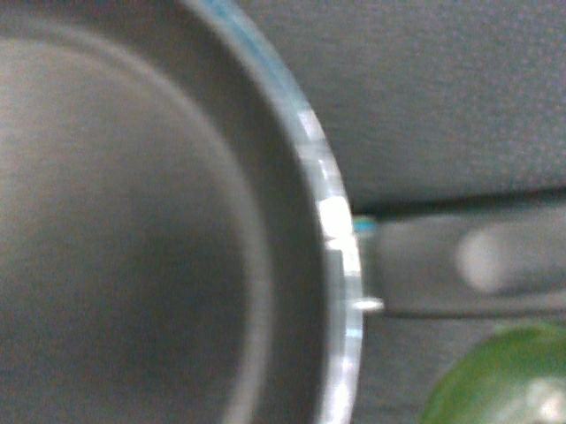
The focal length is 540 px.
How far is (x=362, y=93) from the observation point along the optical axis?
0.583 feet

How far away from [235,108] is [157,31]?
0.032 metres

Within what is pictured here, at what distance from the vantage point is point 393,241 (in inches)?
5.56

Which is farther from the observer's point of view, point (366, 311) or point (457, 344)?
point (457, 344)

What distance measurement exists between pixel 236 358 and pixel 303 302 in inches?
1.43

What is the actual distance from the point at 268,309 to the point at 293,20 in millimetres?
95

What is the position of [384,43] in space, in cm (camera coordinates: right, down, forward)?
(3.3, -5.6, 17.7)

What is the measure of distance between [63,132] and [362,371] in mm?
126

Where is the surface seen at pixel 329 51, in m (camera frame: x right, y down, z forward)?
(0.015, -0.053, 0.178)

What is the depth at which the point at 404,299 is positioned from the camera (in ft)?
0.464

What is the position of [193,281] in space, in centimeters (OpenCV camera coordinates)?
(-3.0, 2.3, 17.8)

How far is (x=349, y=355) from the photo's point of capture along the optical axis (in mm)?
141

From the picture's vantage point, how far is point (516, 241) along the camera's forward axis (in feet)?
0.429

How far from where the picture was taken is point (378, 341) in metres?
0.178

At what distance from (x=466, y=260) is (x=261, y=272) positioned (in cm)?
6.6

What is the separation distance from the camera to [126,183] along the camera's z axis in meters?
0.178

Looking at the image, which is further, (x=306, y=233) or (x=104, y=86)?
(x=104, y=86)

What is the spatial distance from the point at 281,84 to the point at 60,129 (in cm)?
8.2

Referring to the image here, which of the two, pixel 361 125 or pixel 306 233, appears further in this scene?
pixel 361 125

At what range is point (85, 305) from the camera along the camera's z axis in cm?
17.9

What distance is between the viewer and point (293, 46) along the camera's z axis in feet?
0.584
